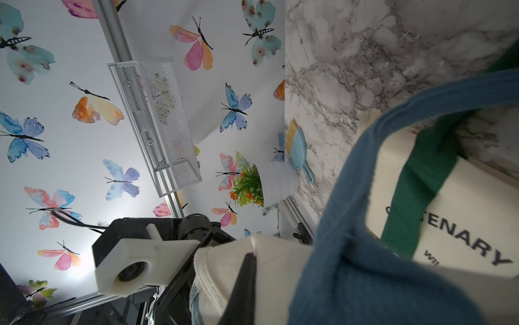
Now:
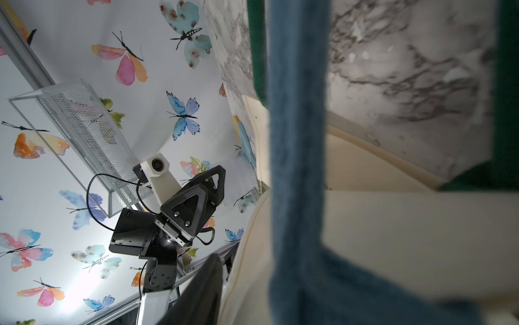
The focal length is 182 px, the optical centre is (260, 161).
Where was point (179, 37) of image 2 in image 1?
[251, 34]
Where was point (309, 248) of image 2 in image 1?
moved
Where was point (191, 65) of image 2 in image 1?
[255, 62]
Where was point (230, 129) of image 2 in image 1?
[274, 131]
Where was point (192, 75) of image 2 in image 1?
[252, 72]
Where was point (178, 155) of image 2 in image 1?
[218, 147]
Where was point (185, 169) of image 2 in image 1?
[222, 161]
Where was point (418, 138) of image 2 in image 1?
out of view
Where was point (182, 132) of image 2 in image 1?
[230, 125]
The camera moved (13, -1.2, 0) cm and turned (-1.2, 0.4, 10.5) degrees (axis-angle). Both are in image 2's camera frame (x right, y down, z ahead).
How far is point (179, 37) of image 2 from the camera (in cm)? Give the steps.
Match in image 1: (251, 34)
Lens distortion: small, but non-square pixels can throw off triangulation
Depth by eye ≈ 48.6 cm
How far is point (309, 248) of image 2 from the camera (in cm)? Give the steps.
Match in image 1: it moved, so can't triangulate
Depth by eye ≈ 9.2 cm
